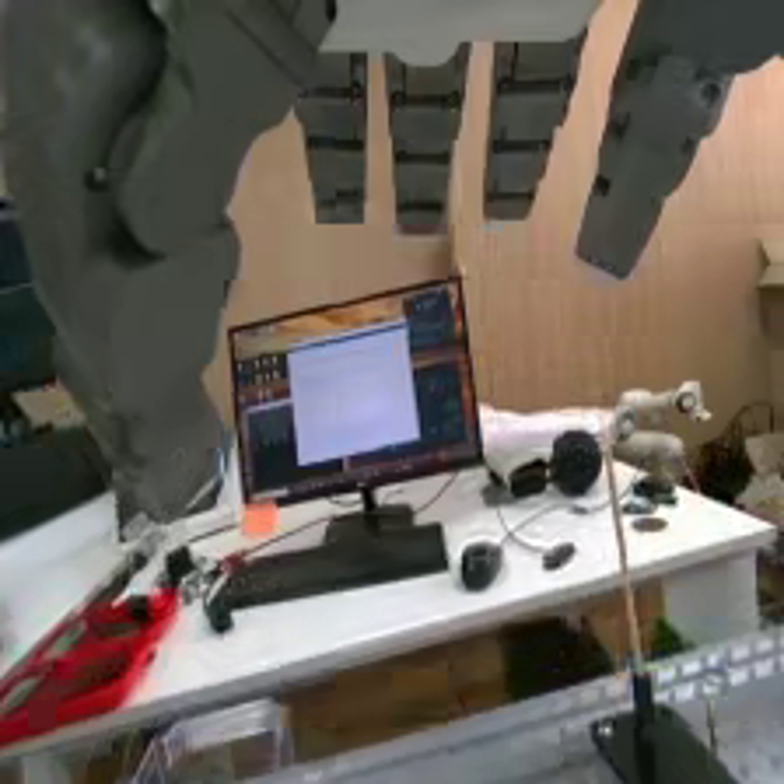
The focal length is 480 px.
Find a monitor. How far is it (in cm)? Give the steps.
Position in the image: (379, 390)
Endpoints: (237, 415), (471, 373)
Apparent size = √((471 − 237)² + (415 − 373)²) = 238 px
Physical size ≈ 52.4 cm
Depth = focal length × physical size / apparent size = 480 × 52.4 / 238 = 105.7 cm
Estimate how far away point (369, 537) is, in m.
0.995
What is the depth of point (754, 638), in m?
0.444
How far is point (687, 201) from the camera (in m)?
2.757
